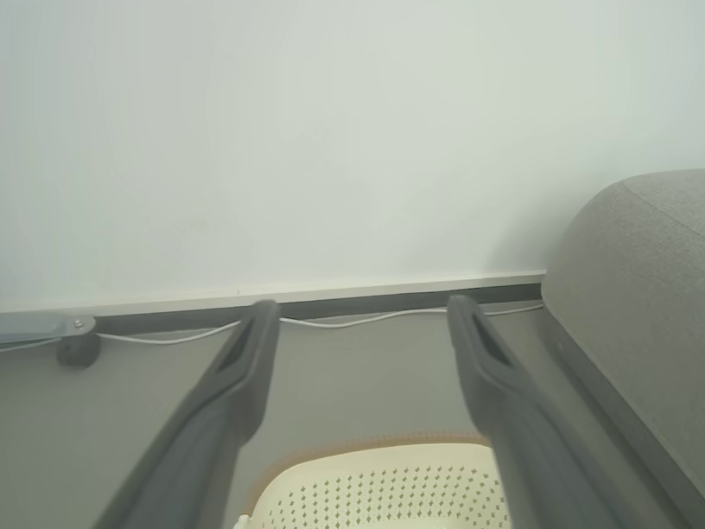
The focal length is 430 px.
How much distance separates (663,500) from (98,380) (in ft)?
2.67

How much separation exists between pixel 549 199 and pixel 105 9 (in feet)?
2.32

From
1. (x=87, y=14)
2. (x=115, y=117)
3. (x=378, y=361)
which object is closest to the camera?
(x=87, y=14)

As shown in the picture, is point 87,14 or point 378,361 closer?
point 87,14

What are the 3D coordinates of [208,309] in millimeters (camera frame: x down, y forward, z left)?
(78, 750, 249)

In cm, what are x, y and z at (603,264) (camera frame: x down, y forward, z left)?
(0.1, 56.2, -34.2)

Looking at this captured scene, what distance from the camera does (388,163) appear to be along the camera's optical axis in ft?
2.11

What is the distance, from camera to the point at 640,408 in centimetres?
51.0

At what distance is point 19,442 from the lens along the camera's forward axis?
1.906 ft

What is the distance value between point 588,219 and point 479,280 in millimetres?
269

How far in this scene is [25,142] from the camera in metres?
0.54

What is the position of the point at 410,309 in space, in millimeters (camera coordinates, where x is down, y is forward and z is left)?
(87, 831, -115)

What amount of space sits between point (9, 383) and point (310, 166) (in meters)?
0.56

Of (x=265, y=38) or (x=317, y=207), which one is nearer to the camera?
(x=265, y=38)

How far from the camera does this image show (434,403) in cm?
65.0

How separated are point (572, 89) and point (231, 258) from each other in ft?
1.95

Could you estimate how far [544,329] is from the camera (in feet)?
2.59

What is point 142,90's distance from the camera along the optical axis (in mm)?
523

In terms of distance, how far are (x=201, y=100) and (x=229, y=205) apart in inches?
6.21

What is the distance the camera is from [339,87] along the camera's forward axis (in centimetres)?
56.0

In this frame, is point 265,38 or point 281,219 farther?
point 281,219

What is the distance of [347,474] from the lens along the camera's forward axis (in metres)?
0.44

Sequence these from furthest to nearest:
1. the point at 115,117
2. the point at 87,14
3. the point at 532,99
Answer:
the point at 532,99 → the point at 115,117 → the point at 87,14
